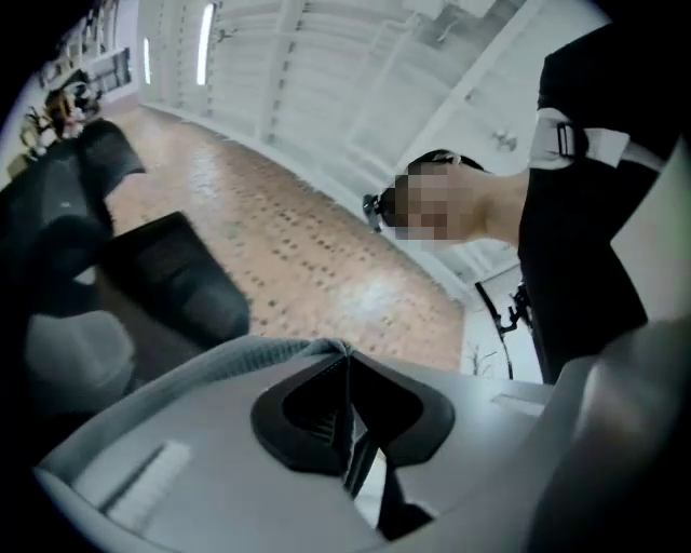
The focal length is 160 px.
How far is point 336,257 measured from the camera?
4.286 feet

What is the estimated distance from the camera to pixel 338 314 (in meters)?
1.104

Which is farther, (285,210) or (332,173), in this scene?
(332,173)

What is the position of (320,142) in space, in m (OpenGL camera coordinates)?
(-0.293, 1.556, -1.599)

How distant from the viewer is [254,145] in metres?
1.547

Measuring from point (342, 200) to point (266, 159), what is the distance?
1.019 meters

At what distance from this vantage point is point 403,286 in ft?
4.861

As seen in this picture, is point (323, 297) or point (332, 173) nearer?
point (323, 297)

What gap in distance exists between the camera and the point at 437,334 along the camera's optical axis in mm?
1429

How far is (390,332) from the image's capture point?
3.994ft

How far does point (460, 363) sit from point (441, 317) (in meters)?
0.574

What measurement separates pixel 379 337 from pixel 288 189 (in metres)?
1.551

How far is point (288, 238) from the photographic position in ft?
3.944

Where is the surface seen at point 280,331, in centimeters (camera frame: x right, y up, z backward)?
(-38.7, -34.6, -90.4)

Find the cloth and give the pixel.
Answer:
[323,349]

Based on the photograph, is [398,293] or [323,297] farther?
[398,293]

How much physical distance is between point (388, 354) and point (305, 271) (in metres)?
0.873

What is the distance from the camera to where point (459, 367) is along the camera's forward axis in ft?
4.511
